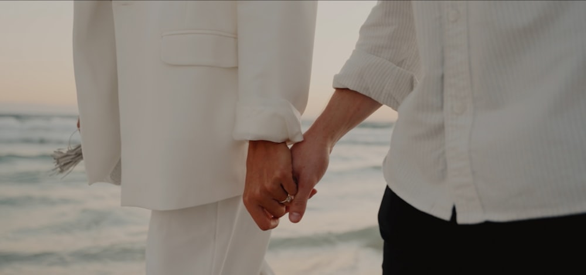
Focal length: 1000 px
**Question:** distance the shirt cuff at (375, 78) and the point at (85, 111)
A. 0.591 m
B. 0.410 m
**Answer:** A

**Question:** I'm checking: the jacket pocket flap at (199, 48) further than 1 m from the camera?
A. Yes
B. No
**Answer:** A

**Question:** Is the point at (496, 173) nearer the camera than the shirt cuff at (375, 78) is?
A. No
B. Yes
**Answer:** B

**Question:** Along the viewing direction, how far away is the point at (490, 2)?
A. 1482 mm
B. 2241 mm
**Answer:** A

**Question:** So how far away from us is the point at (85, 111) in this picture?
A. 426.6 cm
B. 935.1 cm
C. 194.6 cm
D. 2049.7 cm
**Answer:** C

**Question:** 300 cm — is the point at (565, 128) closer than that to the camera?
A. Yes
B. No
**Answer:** A

